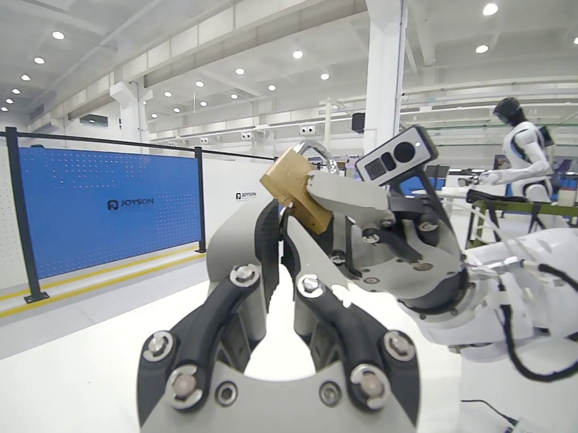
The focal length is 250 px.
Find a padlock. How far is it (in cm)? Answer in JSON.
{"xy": [296, 190], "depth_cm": 13.3}
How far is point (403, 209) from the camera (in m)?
0.14
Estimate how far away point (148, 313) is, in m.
0.51
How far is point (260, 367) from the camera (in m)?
0.39
